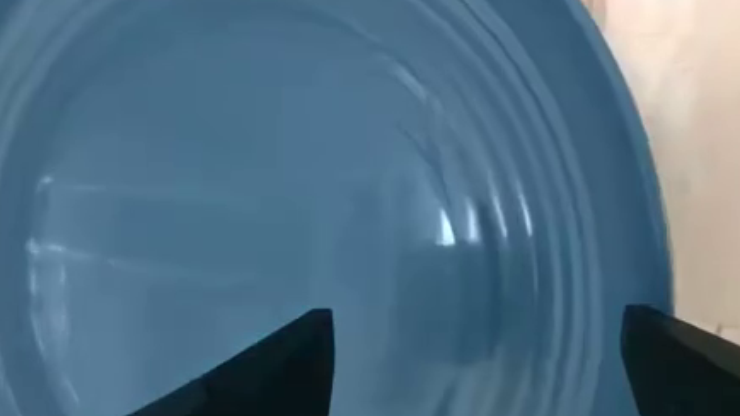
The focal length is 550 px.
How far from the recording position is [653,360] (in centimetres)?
8.7

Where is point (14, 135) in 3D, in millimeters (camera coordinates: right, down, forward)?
(-122, -25, 203)

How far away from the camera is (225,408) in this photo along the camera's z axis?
0.067m

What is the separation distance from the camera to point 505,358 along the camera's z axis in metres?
0.146

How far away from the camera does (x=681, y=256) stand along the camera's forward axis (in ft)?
0.429

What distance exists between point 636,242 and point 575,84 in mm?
43

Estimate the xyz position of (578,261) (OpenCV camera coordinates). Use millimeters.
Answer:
(54, 14, 137)

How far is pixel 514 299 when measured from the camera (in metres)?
0.144

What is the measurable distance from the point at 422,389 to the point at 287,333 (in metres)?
0.075

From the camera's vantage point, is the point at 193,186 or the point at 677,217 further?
the point at 193,186

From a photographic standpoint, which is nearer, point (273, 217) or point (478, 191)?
point (478, 191)

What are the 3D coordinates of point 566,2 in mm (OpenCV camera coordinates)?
(50, -52, 136)

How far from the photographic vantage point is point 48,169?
20.1 cm

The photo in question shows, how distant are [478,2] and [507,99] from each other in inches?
1.04

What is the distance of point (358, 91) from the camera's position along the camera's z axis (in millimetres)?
160

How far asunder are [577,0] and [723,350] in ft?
0.317

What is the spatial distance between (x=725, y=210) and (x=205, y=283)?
15.1 centimetres

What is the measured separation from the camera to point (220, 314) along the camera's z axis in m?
0.178

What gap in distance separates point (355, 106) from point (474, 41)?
3.8 cm

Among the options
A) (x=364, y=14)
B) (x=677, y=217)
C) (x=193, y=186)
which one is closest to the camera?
(x=677, y=217)

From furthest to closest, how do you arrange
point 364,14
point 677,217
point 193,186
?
point 193,186 → point 364,14 → point 677,217

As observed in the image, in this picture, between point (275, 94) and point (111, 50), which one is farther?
point (111, 50)

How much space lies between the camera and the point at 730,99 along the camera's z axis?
12.6 cm
